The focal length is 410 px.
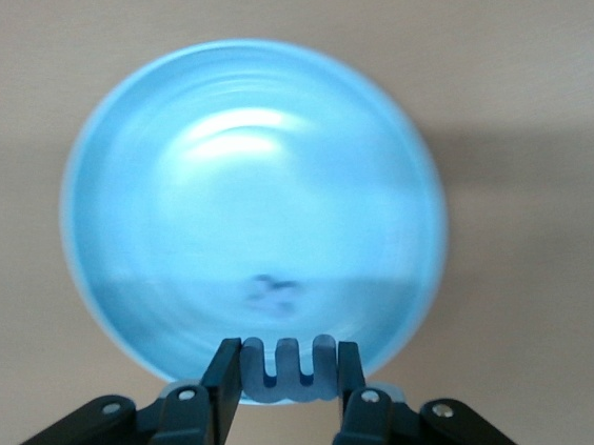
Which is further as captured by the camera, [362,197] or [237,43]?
[362,197]

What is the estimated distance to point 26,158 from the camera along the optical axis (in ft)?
0.81

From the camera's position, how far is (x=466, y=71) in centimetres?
20.9

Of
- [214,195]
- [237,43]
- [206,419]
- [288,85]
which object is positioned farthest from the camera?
[214,195]

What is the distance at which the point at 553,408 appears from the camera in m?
0.25

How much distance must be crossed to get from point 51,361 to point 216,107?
0.21 meters

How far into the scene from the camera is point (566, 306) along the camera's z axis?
23.4 cm

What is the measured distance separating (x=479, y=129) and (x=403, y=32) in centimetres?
6.5

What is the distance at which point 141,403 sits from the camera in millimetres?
282

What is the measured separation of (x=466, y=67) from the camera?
0.21 metres

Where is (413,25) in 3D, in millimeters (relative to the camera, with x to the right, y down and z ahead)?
(60, -101, 206)

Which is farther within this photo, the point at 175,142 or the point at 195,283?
the point at 195,283

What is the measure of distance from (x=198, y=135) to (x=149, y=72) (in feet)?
0.13

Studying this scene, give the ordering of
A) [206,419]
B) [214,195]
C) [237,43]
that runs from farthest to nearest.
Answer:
[214,195] > [237,43] > [206,419]

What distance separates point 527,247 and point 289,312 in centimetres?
14.4

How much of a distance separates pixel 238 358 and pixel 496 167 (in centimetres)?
16.7

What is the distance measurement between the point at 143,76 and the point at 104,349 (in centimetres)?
18.0

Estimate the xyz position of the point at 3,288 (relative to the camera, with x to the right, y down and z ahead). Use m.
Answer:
(-0.190, 0.043, 0.270)

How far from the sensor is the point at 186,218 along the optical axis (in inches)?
9.47

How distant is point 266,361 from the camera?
16.2cm

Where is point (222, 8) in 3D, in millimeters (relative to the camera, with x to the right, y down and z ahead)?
(-39, -112, 215)

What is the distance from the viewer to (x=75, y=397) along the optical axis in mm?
286

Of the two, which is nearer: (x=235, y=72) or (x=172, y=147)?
(x=235, y=72)
